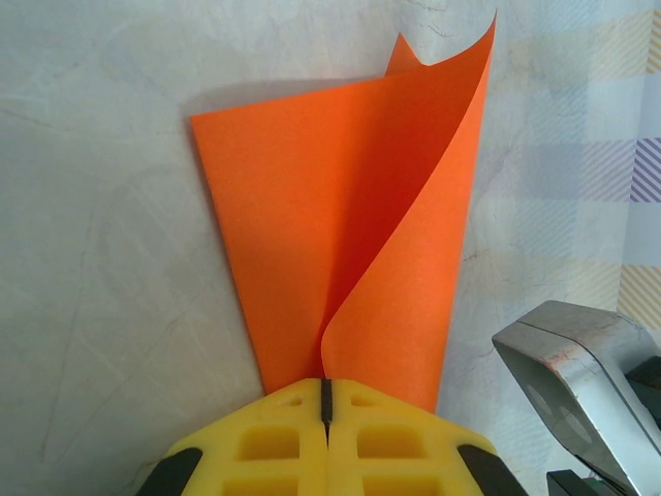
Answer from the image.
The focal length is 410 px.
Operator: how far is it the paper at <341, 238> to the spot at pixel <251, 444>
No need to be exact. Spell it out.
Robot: four centimetres
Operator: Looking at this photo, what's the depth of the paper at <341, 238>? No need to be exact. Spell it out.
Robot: nine centimetres
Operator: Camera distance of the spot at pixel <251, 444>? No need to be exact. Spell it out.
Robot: seven centimetres
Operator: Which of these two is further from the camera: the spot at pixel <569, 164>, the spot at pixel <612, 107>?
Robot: the spot at pixel <612, 107>
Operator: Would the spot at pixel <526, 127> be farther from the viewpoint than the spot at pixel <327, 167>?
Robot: yep
